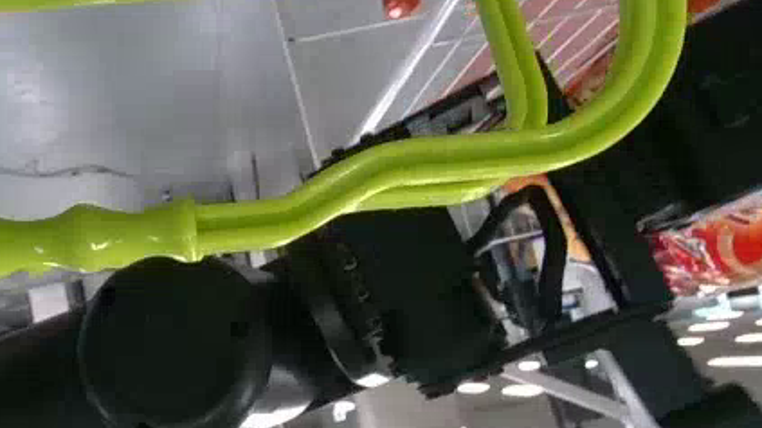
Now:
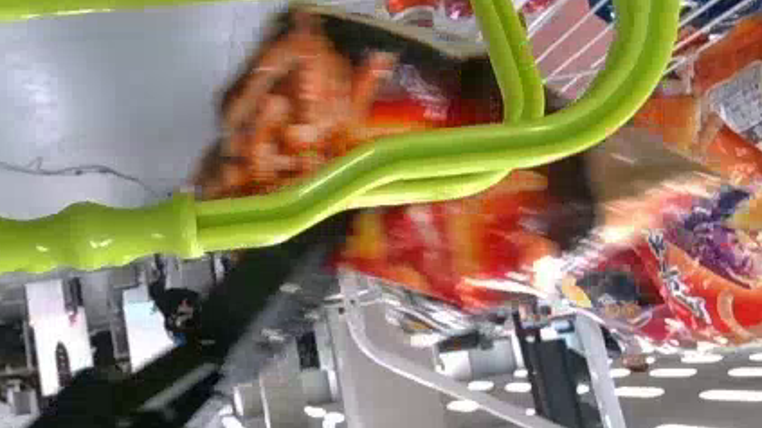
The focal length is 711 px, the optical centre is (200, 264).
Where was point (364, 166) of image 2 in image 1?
moved
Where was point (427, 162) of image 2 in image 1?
moved
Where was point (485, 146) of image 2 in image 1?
moved
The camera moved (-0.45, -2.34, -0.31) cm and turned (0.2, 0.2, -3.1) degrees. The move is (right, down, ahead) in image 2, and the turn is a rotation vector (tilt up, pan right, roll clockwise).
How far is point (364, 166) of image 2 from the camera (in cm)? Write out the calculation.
Same point in image 1: it moved, so can't triangulate
Depth by eye ~ 15.7 cm
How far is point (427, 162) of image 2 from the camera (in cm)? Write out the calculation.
Same point in image 1: it moved, so can't triangulate
Depth by eye ~ 15.6 cm
